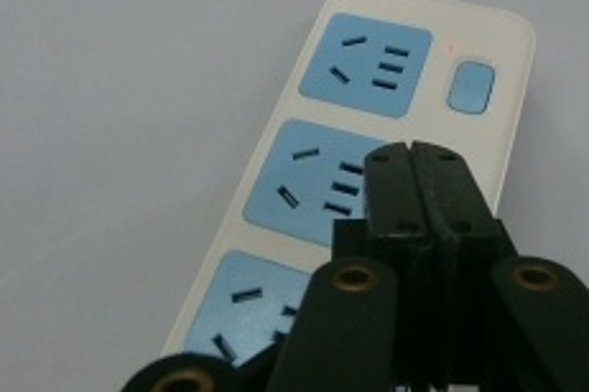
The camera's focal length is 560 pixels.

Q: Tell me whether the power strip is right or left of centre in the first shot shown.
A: right
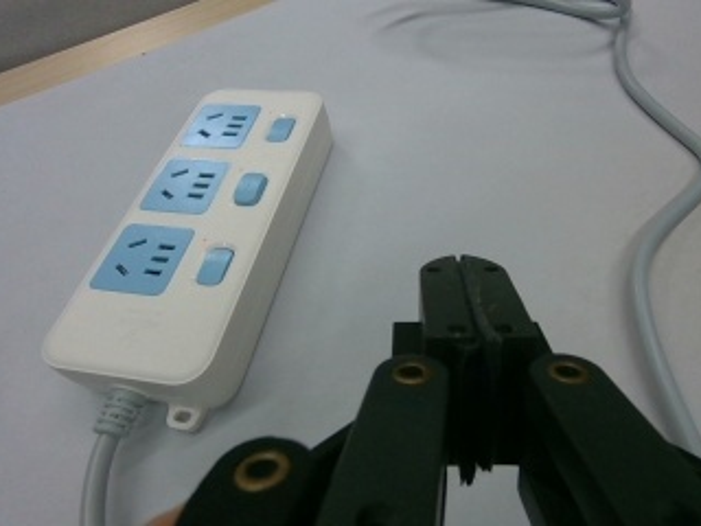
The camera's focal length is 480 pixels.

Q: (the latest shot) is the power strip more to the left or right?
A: left
